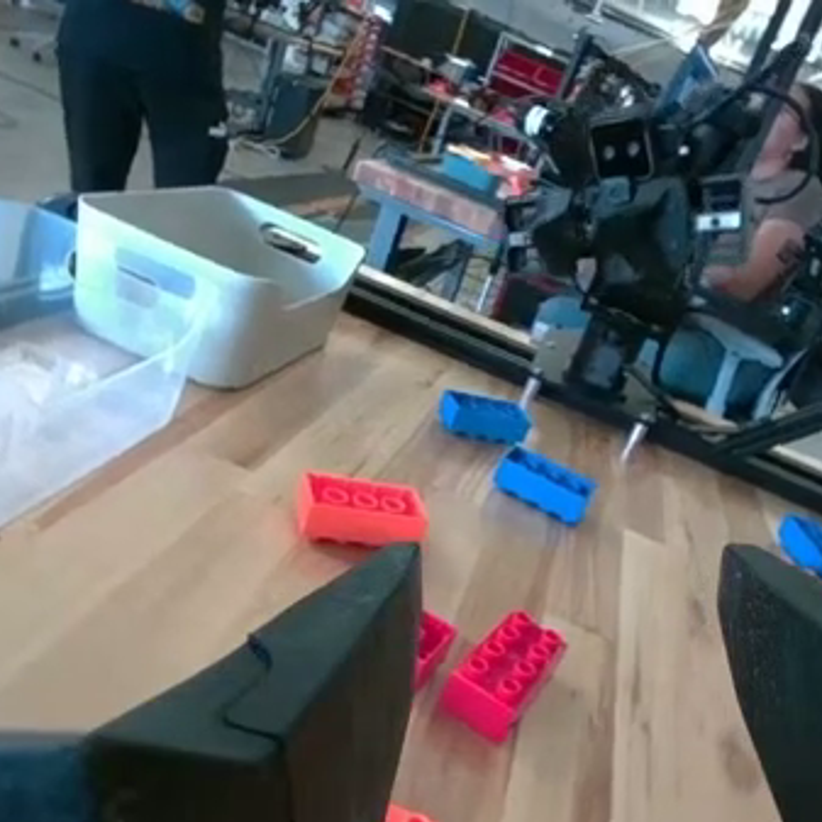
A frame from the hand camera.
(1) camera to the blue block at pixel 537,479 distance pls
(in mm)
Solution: 532 millimeters
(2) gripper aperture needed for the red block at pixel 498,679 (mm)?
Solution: 31 millimeters
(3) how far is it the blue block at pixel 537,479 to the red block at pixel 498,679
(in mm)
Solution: 209 millimeters
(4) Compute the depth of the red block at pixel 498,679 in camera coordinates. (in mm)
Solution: 339 millimeters
